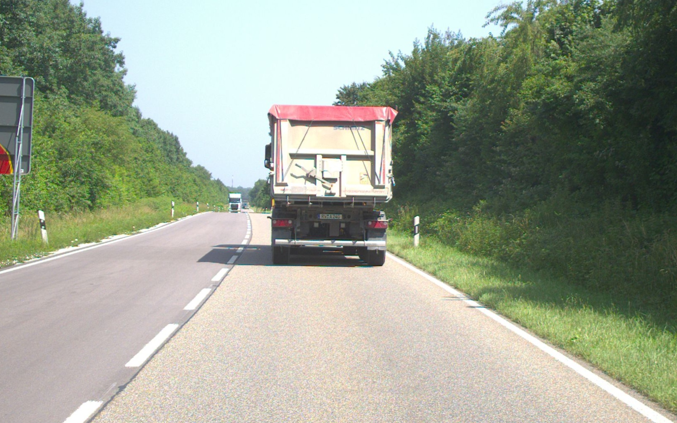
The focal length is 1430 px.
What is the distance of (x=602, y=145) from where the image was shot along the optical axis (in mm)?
36413

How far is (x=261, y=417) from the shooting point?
9.87m

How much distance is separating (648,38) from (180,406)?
21214mm

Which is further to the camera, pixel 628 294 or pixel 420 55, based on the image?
pixel 420 55

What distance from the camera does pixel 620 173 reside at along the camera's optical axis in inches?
1362

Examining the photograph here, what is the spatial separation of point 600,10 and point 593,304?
68.1 ft

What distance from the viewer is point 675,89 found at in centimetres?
2833

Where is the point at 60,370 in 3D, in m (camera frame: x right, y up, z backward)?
(-2.36, -1.34, -12.19)

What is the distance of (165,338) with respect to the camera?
14.8 metres

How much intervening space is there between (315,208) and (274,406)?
1932 cm

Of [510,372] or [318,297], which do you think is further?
[318,297]

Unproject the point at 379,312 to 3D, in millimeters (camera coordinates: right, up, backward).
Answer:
(528, -1290, -18490)

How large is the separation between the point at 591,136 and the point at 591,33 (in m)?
3.33

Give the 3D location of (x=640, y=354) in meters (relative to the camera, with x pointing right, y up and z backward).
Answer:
(2.81, -1.32, -13.35)

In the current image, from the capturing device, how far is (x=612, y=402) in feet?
35.5

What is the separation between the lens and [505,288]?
21.7 m

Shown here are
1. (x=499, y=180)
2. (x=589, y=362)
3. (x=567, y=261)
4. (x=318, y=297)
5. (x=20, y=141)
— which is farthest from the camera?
(x=499, y=180)

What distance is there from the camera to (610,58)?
3196cm

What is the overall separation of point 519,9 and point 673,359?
35997 millimetres

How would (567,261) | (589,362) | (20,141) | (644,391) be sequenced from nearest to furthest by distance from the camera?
(644,391) < (589,362) < (567,261) < (20,141)

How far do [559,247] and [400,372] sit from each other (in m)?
16.9

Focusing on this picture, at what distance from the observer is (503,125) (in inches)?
1971

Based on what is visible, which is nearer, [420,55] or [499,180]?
[499,180]
